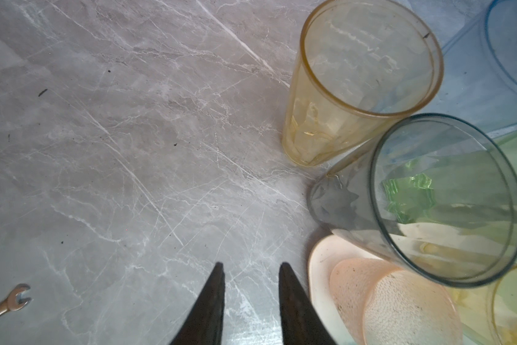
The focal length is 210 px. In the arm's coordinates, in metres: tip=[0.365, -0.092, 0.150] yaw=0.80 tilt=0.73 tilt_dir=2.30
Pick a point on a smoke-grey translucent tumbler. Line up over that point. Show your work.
Smoke-grey translucent tumbler: at (428, 183)
Where the gripper would land: (243, 241)
Offset right in the image: about 0.135 m
Offset up in the image: about 0.046 m
Image right, in the arm's axes = (cos(yaw), sin(yaw)) = (cos(0.80), sin(0.80)) = (0.697, 0.717)
Image up, in the arm's axes = (-sin(yaw), cos(yaw)) = (-0.717, 0.697)
Move = offset right * image right + offset up * image up = 0.135 * (0.697, 0.717) + 0.046 * (-0.717, 0.697) = (0.061, 0.129) m
New position = tip + move = (0.365, -0.092) + (0.061, 0.129) = (0.426, 0.037) m
Length of the move = sqrt(0.061^2 + 0.129^2) = 0.143 m
Lined up to begin with (within 0.02 m)? 0.143 >= 0.02, so no
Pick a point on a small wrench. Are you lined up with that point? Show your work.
Small wrench: at (14, 303)
Where the gripper would land: (243, 241)
Offset right in the image: about -0.226 m
Offset up in the image: about -0.050 m
Image right, in the arm's axes = (cos(yaw), sin(yaw)) = (cos(0.80), sin(0.80)) = (0.697, 0.717)
Image up, in the arm's axes = (-sin(yaw), cos(yaw)) = (-0.717, 0.697)
Move = offset right * image right + offset up * image up = -0.226 * (0.697, 0.717) + (-0.050) * (-0.717, 0.697) = (-0.122, -0.197) m
New position = tip + move = (0.365, -0.092) + (-0.122, -0.197) = (0.243, -0.289) m
Length of the move = sqrt((-0.122)^2 + (-0.197)^2) = 0.232 m
Lined up (within 0.02 m)? 0.232 >= 0.02, so no
